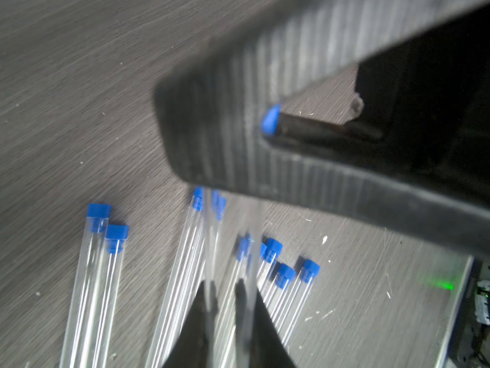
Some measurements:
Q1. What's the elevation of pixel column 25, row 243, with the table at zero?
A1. 0.000 m

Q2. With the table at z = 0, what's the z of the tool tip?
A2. 0.101 m

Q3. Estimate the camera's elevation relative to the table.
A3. 0.198 m

